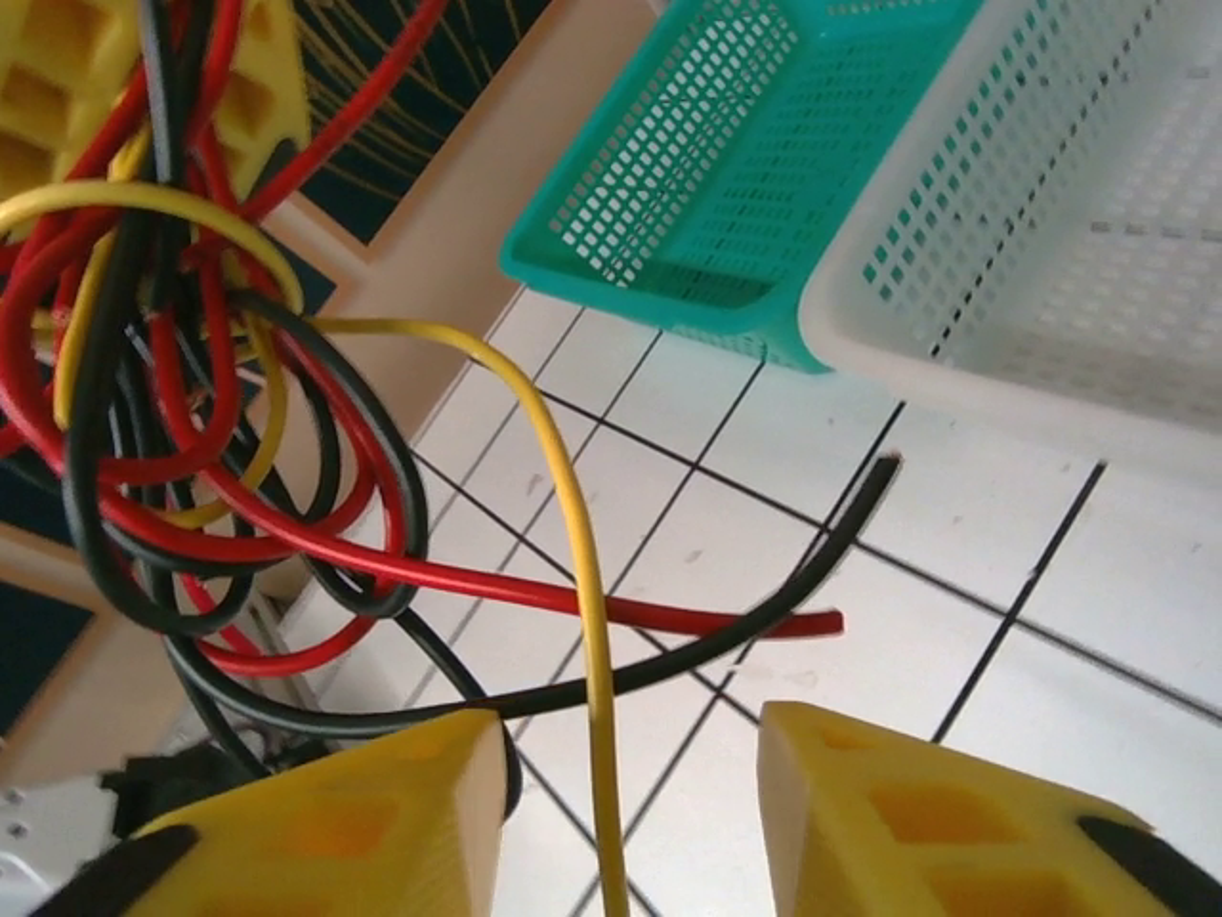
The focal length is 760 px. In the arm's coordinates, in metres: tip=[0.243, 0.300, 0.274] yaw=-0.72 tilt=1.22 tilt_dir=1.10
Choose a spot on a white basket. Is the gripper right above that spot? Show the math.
White basket: pixel (1020, 272)
Going straight down, the gripper lands: below the image
Offset right in the image ≈ 0.087 m
Offset up in the image ≈ 0.280 m
Image right, in the arm's axes = (cos(yaw), sin(yaw)) = (cos(-0.72), sin(-0.72)) = (0.752, -0.659)
Image up, in the arm's axes = (-sin(yaw), cos(yaw)) = (0.659, 0.752)
Move = offset right * image right + offset up * image up = 0.087 * (0.752, -0.659) + 0.280 * (0.659, 0.752) = (0.250, 0.153) m
Goal = tip + move = (0.243, 0.300) + (0.250, 0.153) = (0.493, 0.453) m
Distance to move = sqrt(0.250^2 + 0.153^2) = 0.293 m
Lined up (within 0.02 m)? 0.293 >= 0.02, so no
